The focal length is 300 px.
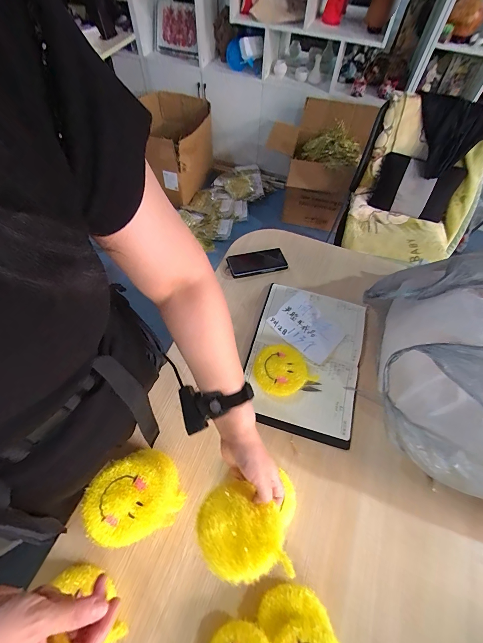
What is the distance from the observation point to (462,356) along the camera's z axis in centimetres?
42.9

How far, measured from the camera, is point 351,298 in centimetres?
81.1

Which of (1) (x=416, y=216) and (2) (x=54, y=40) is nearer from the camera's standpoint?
(2) (x=54, y=40)

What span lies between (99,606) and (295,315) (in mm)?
597

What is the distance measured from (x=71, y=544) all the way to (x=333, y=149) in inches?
78.22

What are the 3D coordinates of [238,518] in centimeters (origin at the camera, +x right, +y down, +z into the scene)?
(-0.3, 25.4, 37.9)

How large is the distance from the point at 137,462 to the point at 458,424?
50.3cm

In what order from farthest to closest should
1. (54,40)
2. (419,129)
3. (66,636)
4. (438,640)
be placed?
(419,129) > (438,640) > (66,636) > (54,40)

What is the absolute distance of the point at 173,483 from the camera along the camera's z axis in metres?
0.516

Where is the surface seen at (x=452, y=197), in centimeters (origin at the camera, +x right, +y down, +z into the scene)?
(94.4, -55.3, 132.0)

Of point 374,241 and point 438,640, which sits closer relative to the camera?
point 438,640

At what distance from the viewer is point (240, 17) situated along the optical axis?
65.45 inches

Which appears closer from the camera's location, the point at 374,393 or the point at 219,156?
the point at 374,393

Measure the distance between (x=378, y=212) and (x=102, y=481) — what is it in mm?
1458

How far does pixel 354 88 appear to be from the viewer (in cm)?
169.2

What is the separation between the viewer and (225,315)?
395 mm

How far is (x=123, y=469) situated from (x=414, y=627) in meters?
0.534

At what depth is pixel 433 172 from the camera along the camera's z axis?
1303mm

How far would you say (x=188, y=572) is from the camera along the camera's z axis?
50.5 centimetres

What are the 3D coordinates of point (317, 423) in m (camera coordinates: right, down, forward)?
(0.161, 0.217, 0.629)

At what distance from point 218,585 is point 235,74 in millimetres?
2408

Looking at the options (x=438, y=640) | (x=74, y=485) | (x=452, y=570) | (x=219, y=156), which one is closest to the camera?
(x=74, y=485)

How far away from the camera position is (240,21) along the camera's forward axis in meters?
1.648
